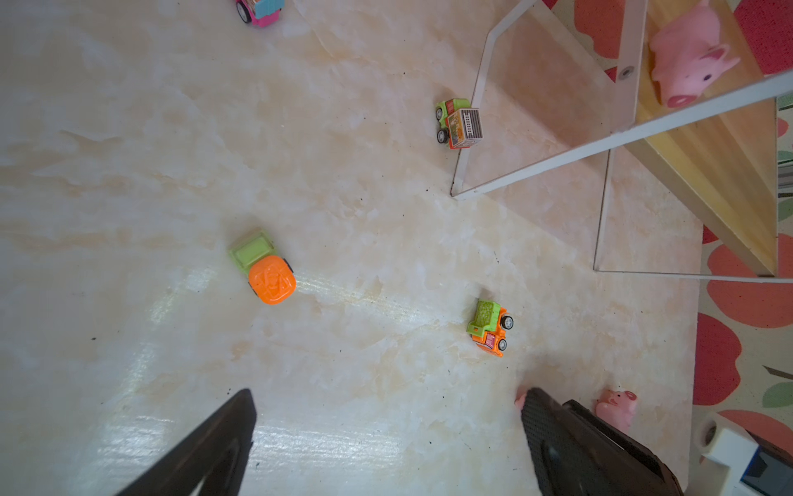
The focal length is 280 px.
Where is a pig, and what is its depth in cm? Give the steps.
Position in the image: (692, 63)
Endpoints: (666, 25), (709, 85)
Span in the image = √((709 - 666)² + (85 - 25)²) = 74 px
Physical span ≈ 4.1 cm
Distance = focal length × physical span / span in the image = 280 × 4.1 / 74 = 15.5 cm
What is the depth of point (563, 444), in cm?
7.3
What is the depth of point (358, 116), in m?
0.257
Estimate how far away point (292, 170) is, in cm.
22.8
